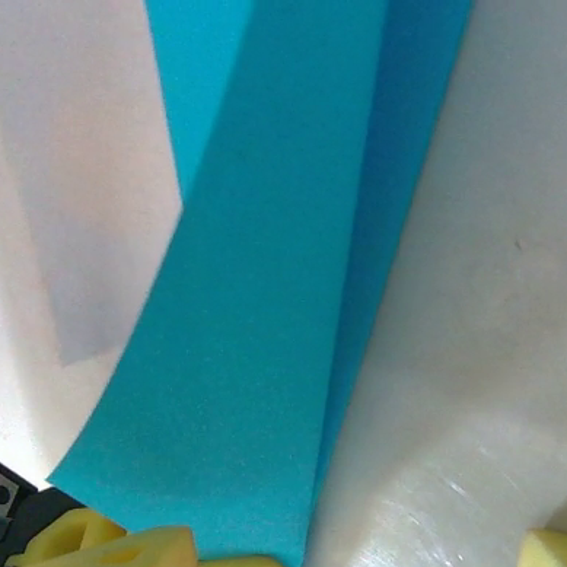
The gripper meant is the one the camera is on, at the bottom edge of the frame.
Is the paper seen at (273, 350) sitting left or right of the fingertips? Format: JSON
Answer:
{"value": "left"}
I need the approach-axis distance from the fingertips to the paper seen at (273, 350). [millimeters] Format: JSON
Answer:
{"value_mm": 27}
